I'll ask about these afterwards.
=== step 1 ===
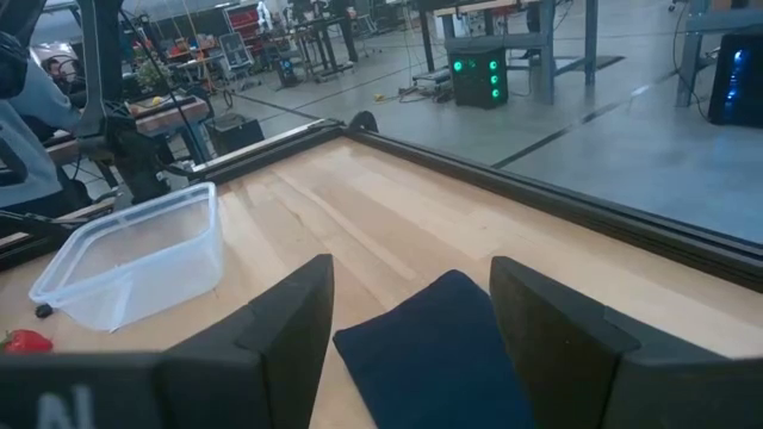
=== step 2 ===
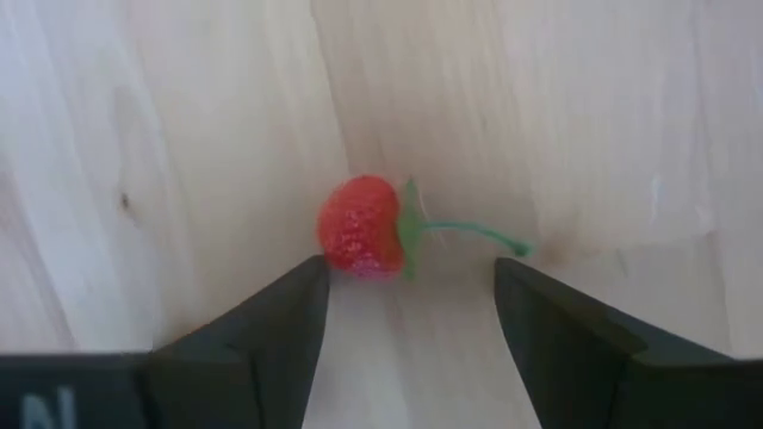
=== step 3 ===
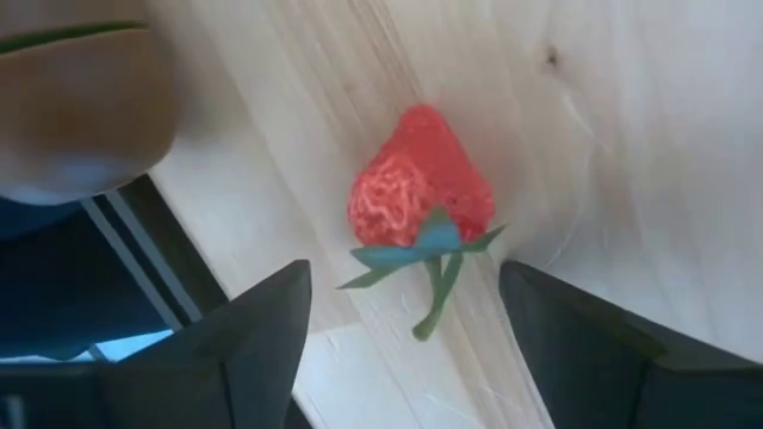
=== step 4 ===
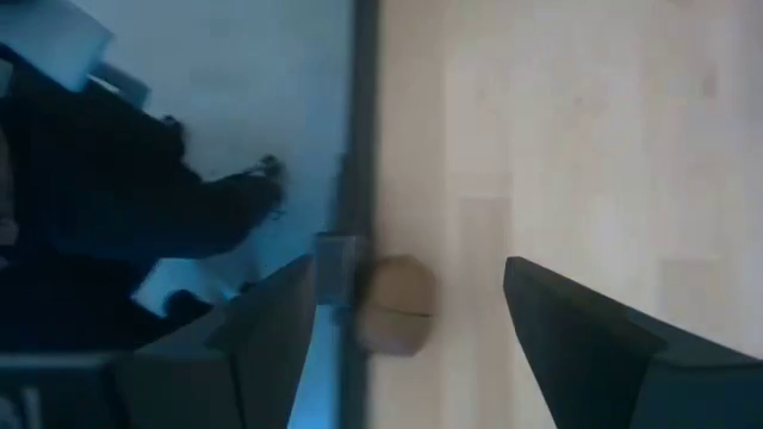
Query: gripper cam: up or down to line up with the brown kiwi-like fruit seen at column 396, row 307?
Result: down
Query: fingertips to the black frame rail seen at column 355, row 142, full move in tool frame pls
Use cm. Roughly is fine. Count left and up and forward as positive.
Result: 3, 0, 21
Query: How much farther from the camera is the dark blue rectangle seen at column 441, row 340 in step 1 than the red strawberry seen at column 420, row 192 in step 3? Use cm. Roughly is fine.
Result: 17
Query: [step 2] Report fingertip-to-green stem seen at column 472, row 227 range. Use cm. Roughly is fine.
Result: 2
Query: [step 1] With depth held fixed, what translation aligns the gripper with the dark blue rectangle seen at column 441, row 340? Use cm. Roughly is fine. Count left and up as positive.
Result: -3, -11
